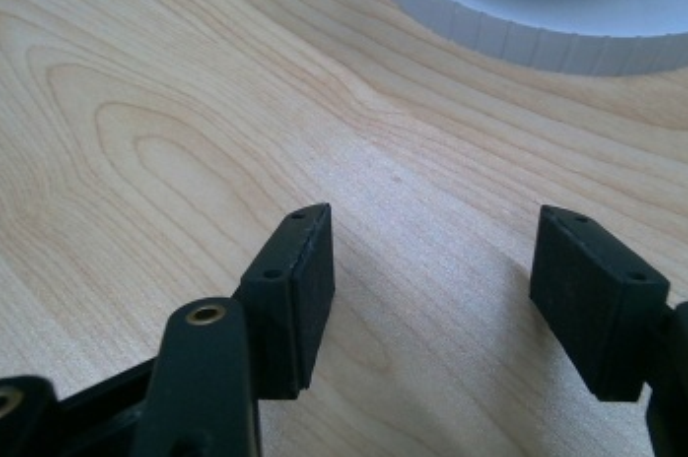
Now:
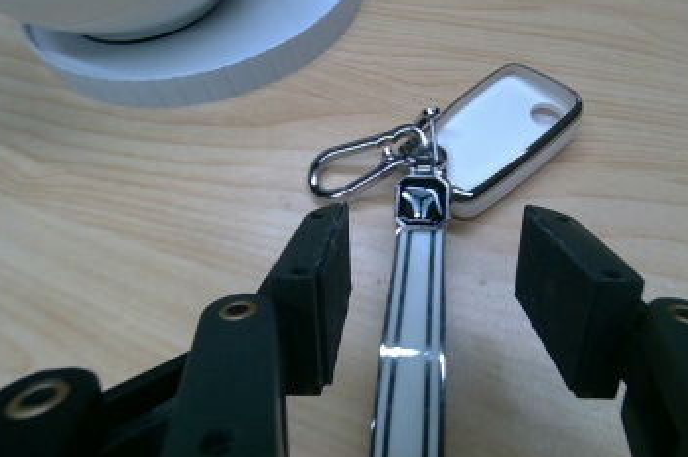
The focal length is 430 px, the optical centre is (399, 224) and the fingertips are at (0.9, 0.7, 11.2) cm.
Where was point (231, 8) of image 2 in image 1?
out of view
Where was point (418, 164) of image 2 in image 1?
out of view
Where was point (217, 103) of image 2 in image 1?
[594, 79]
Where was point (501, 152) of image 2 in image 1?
out of view
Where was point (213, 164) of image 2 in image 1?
[602, 159]
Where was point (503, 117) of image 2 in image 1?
out of view
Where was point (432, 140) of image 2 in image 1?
out of view
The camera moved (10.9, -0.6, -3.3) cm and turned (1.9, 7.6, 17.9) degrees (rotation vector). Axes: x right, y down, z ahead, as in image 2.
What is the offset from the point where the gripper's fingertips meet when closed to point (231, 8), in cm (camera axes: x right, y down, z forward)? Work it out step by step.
Match in image 1: out of view, so can't triangulate
Estimated depth ≈ 19.9 cm
Right of the camera = (x - centre x) × depth / focal length = (231 - 399) × 19.9 / 430 = -7.8 cm
Down from the camera = (y - centre y) × depth / focal length = (8 - 224) × 19.9 / 430 = -10.0 cm
From the fingertips = (right, down, depth) - fingertips = (-7.8, -10.0, 19.9) - (0.9, 0.7, 11.2) = (-8.7, -10.7, 8.7) cm
Between the fingers? no
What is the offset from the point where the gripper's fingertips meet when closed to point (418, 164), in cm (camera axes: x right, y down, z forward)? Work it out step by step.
Match in image 1: out of view, so can't triangulate
Estimated depth ≈ 14.4 cm
Right of the camera = (x - centre x) × depth / focal length = (418 - 399) × 14.4 / 430 = 0.6 cm
Down from the camera = (y - centre y) × depth / focal length = (164 - 224) × 14.4 / 430 = -2.0 cm
From the fingertips = (right, down, depth) - fingertips = (0.6, -2.0, 14.4) - (0.9, 0.7, 11.2) = (-0.3, -2.7, 3.2) cm
Between the fingers? no
